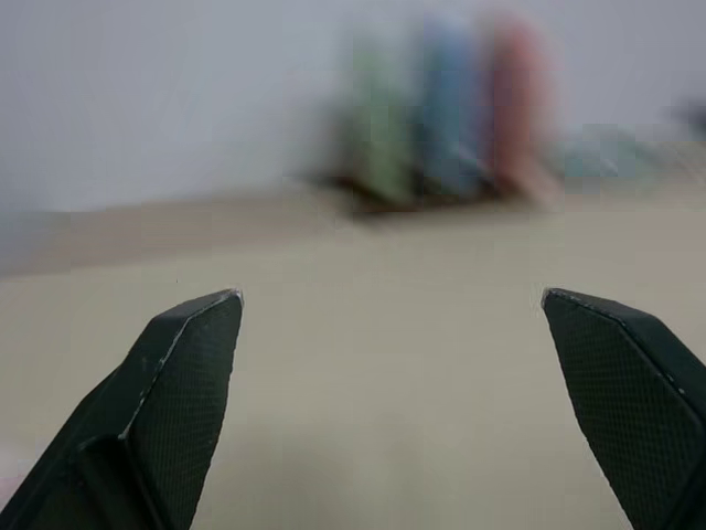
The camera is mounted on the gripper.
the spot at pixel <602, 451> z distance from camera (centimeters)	7.8
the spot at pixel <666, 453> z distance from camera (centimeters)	6.2
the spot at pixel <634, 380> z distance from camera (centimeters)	6.8
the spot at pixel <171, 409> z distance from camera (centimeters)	6.5
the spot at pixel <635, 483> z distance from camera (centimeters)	6.8
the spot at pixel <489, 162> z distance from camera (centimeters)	53.5
